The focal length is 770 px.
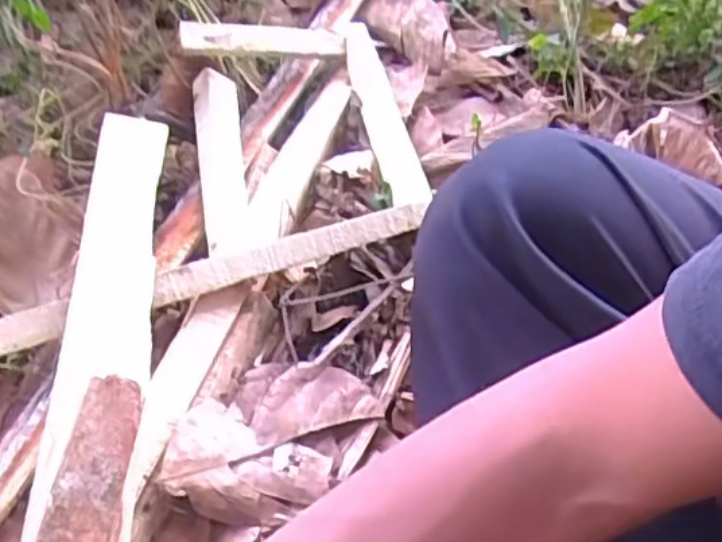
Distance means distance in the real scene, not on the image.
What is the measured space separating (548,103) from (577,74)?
0.232 ft

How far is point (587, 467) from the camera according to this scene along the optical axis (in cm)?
26.2

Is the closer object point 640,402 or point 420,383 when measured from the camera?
point 640,402

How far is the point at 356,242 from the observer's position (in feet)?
1.892

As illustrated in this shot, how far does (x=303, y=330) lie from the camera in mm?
573

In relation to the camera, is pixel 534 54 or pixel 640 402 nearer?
pixel 640 402

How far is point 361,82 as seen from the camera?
0.675 metres

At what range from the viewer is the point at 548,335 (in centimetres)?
35.9

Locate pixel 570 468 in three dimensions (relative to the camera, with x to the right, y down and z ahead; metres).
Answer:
(0.074, 0.069, 0.266)

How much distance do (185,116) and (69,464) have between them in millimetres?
353

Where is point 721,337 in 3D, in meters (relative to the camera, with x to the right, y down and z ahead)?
(0.105, 0.019, 0.220)

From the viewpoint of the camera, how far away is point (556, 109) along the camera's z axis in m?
0.650

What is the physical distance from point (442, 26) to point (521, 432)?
53.6 centimetres

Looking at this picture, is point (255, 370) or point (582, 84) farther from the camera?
point (582, 84)

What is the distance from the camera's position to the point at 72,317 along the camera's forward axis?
0.514m

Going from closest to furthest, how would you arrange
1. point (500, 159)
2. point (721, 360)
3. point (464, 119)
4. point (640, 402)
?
point (721, 360) < point (640, 402) < point (500, 159) < point (464, 119)

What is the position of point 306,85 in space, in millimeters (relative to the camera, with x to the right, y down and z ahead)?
(-51, -174, 724)

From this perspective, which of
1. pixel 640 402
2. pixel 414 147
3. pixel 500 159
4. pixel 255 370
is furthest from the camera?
pixel 414 147

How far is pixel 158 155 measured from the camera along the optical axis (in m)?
0.588

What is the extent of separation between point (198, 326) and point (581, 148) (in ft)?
1.014

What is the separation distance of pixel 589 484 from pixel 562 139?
18.3 centimetres

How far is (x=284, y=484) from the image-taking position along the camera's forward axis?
510 millimetres

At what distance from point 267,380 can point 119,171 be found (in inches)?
7.57
